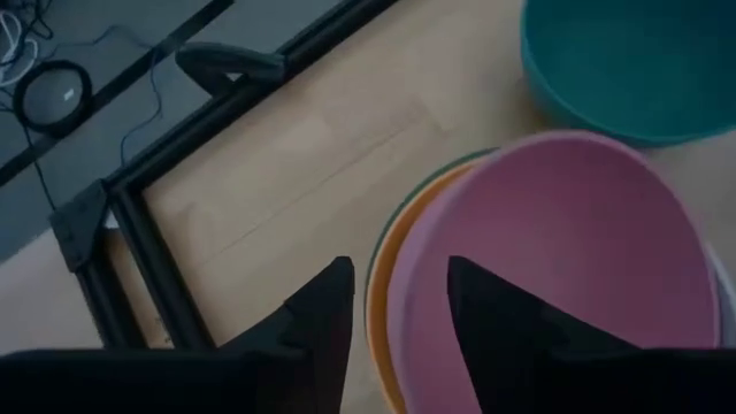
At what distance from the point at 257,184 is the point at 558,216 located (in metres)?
0.24

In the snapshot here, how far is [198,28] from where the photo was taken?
1.32 meters

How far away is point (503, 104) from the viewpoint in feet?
0.97

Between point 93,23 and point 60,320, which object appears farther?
point 93,23

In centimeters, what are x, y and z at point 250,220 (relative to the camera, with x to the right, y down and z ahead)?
(-10.4, 0.9, 32.1)

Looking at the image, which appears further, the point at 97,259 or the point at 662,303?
the point at 97,259

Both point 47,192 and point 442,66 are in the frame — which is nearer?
point 442,66

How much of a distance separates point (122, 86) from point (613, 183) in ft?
5.26

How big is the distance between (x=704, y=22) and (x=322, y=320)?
0.32 meters

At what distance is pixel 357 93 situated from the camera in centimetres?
32.3

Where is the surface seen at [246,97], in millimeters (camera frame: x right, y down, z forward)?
(-110, -100, 330)

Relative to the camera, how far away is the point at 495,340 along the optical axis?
0.08 m

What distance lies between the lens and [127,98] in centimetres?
132.0

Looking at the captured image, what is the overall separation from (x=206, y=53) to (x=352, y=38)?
12.6 centimetres

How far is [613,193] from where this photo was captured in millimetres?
169

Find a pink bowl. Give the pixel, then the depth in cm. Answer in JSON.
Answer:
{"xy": [575, 253], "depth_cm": 18.4}

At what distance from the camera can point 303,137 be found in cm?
32.6

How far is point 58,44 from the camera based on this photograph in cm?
143.9
